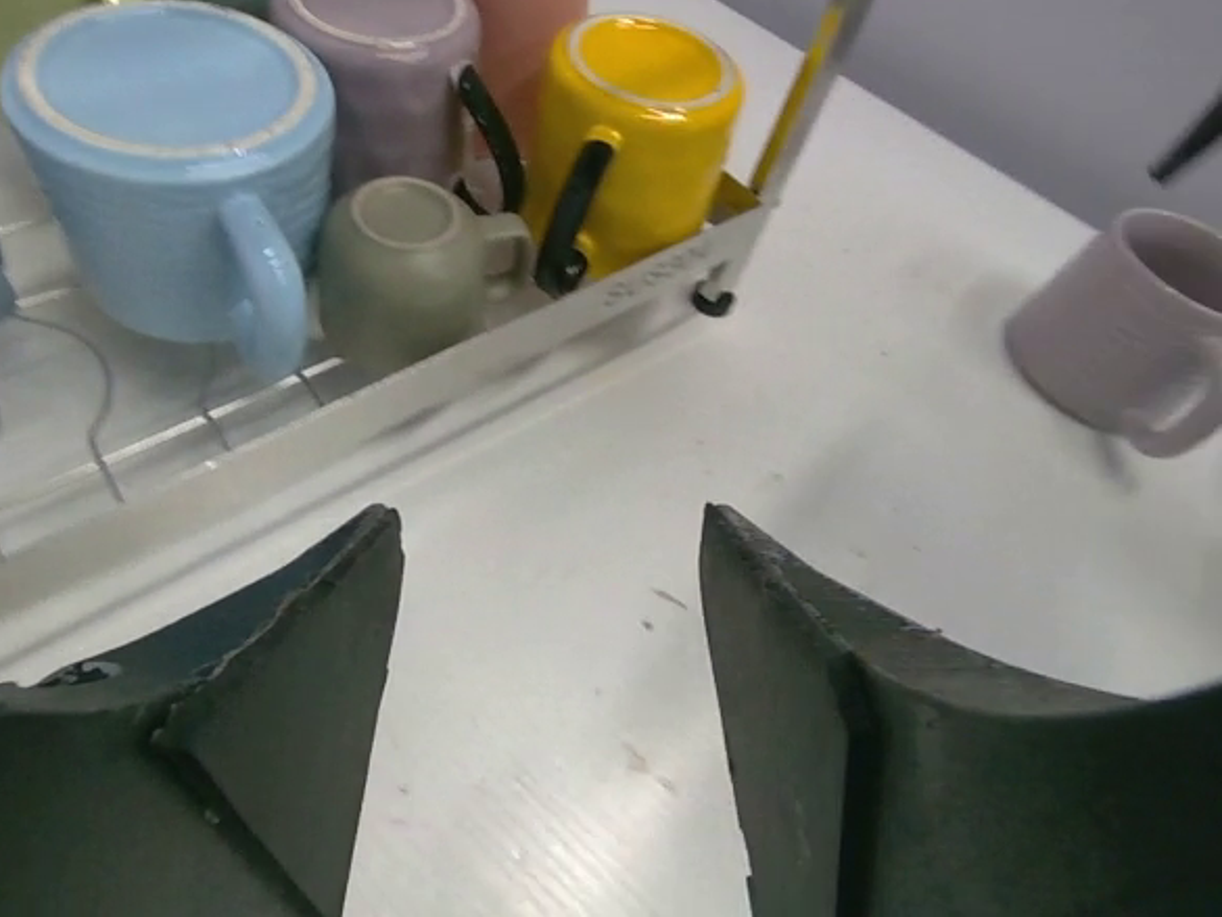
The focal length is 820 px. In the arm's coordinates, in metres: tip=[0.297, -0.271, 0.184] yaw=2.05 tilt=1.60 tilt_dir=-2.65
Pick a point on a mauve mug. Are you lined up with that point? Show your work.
Mauve mug: pixel (1118, 341)
Going straight down, the gripper lands at: (452, 796)
Offset right in the image ≈ 0.314 m
Offset up in the image ≈ 0.228 m
Image right, in the arm's axes = (cos(yaw), sin(yaw)) = (cos(2.05), sin(2.05)) = (-0.461, 0.887)
Image up, in the arm's axes = (-sin(yaw), cos(yaw)) = (-0.887, -0.461)
Move = offset right × image right + offset up × image up = 0.314 × (-0.461, 0.887) + 0.228 × (-0.887, -0.461) = (-0.347, 0.173) m
New position = tip + move = (0.297, -0.271) + (-0.347, 0.173) = (-0.050, -0.098) m
Length of the move = √((-0.347)² + 0.173²) = 0.388 m
Lined up (within 0.02 m)? 0.388 ≥ 0.02, so no
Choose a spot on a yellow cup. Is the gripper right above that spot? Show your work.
Yellow cup: pixel (640, 97)
Going straight down, the gripper lands at: (452, 796)
Offset right in the image ≈ 0.034 m
Offset up in the image ≈ 0.215 m
Image right, in the arm's axes = (cos(yaw), sin(yaw)) = (cos(2.05), sin(2.05)) = (-0.461, 0.887)
Image up, in the arm's axes = (-sin(yaw), cos(yaw)) = (-0.887, -0.461)
Move = offset right × image right + offset up × image up = 0.034 × (-0.461, 0.887) + 0.215 × (-0.887, -0.461) = (-0.206, -0.069) m
New position = tip + move = (0.297, -0.271) + (-0.206, -0.069) = (0.091, -0.340) m
Length of the move = √((-0.206)² + (-0.069)²) = 0.217 m
Lined up (within 0.02 m)? 0.217 ≥ 0.02, so no
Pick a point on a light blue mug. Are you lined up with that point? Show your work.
Light blue mug: pixel (174, 122)
Going straight down, the gripper lands at: (452, 796)
Offset right in the image ≈ -0.119 m
Offset up in the image ≈ 0.153 m
Image right, in the arm's axes = (cos(yaw), sin(yaw)) = (cos(2.05), sin(2.05)) = (-0.461, 0.887)
Image up, in the arm's axes = (-sin(yaw), cos(yaw)) = (-0.887, -0.461)
Move = offset right × image right + offset up × image up = -0.119 × (-0.461, 0.887) + 0.153 × (-0.887, -0.461) = (-0.081, -0.176) m
New position = tip + move = (0.297, -0.271) + (-0.081, -0.176) = (0.216, -0.447) m
Length of the move = √((-0.081)² + (-0.176)²) = 0.194 m
Lined up (within 0.02 m)? 0.194 ≥ 0.02, so no
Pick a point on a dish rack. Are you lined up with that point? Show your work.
Dish rack: pixel (63, 445)
Going straight down, the gripper lands at: (452, 796)
Offset right in the image ≈ -0.165 m
Offset up in the image ≈ 0.115 m
Image right, in the arm's axes = (cos(yaw), sin(yaw)) = (cos(2.05), sin(2.05)) = (-0.461, 0.887)
Image up, in the arm's axes = (-sin(yaw), cos(yaw)) = (-0.887, -0.461)
Move = offset right × image right + offset up × image up = -0.165 × (-0.461, 0.887) + 0.115 × (-0.887, -0.461) = (-0.026, -0.199) m
New position = tip + move = (0.297, -0.271) + (-0.026, -0.199) = (0.271, -0.470) m
Length of the move = √((-0.026)² + (-0.199)²) = 0.201 m
Lined up (within 0.02 m)? 0.201 ≥ 0.02, so no
